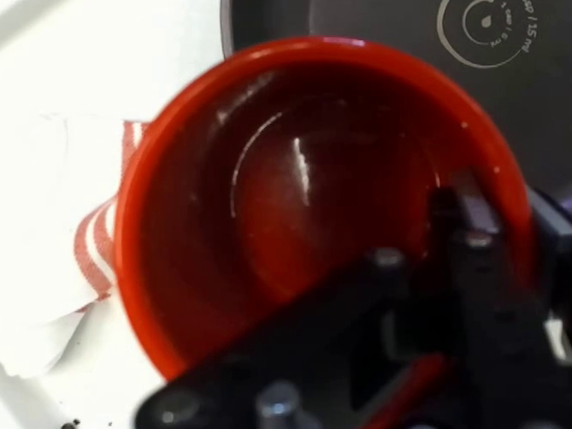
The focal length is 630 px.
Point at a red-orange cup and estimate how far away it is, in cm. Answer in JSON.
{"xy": [297, 154], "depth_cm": 19.8}
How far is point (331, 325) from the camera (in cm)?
10.2
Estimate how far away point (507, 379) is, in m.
0.084
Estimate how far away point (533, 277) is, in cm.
14.9
